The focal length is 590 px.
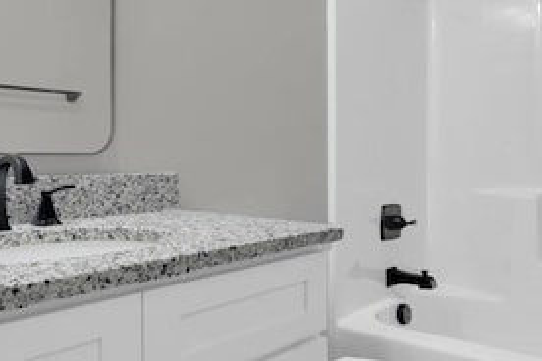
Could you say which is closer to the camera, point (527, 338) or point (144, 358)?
point (144, 358)

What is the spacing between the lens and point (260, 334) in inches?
39.7

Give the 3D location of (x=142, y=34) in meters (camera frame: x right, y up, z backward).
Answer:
(-0.32, 0.37, -1.46)

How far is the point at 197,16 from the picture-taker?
5.24 feet

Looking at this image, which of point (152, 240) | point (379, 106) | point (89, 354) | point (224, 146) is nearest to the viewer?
point (89, 354)

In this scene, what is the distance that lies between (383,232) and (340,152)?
421mm

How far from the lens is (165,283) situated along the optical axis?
0.86m

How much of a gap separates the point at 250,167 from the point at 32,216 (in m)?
0.70

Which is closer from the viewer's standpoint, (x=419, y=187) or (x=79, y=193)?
(x=79, y=193)

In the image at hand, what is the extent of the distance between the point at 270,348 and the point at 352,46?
137cm

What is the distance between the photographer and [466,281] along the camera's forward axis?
100 inches

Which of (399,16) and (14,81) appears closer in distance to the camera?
(14,81)

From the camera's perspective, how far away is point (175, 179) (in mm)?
1525

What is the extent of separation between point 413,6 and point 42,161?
1796mm

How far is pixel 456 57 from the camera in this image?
2.55 meters

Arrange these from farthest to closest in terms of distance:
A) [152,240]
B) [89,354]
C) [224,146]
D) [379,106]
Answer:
[379,106] > [224,146] > [152,240] > [89,354]

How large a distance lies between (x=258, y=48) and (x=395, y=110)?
833 millimetres

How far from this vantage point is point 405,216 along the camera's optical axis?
246 centimetres

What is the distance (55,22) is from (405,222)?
1505 mm

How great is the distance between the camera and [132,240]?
1.20 m

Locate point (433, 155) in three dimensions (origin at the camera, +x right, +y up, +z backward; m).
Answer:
(0.72, 0.11, -2.63)

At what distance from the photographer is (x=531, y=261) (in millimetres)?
2380

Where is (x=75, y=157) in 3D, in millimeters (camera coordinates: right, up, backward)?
(-440, 53, -1337)
